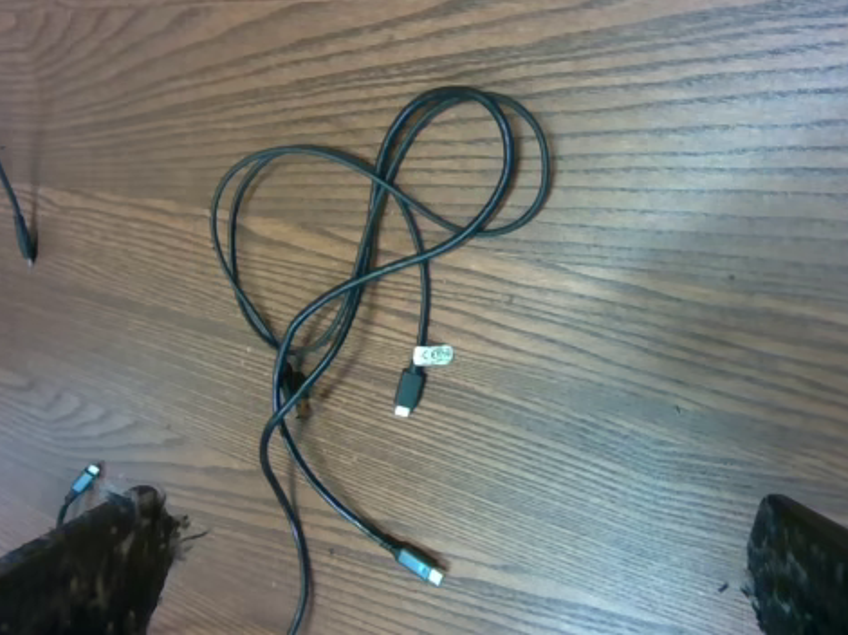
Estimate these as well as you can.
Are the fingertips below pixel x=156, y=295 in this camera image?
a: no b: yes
b
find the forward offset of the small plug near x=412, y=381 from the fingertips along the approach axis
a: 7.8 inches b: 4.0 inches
a
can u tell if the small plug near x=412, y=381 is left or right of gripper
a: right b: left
b
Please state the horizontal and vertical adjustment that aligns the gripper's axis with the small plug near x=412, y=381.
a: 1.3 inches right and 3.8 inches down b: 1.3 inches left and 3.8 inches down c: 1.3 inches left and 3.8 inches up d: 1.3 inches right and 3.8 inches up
b
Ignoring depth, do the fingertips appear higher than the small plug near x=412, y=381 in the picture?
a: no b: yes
a
